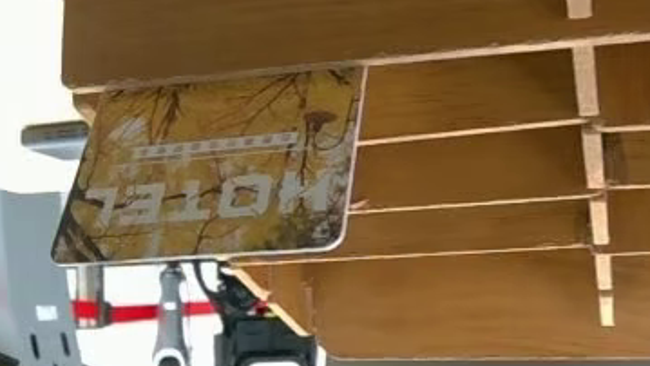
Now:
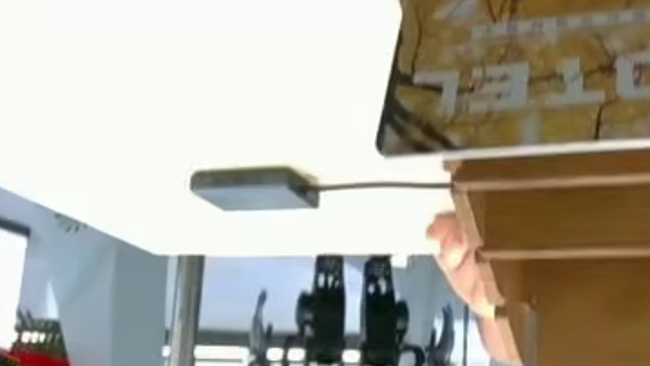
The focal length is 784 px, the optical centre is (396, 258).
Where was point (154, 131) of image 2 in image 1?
out of view
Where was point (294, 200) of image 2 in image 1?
hidden
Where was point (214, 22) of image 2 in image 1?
[22, 23]
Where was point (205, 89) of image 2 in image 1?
[34, 72]
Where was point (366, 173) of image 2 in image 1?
hidden
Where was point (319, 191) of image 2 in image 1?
hidden
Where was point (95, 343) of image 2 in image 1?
out of view
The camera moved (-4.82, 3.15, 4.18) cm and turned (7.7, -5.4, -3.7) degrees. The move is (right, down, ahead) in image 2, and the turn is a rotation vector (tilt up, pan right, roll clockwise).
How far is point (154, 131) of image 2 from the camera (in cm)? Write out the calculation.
Match in image 1: out of view, so can't triangulate
Depth ~ 43.3 cm
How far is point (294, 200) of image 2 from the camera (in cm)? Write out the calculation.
Match in image 1: hidden, so can't triangulate
Depth ~ 50.0 cm
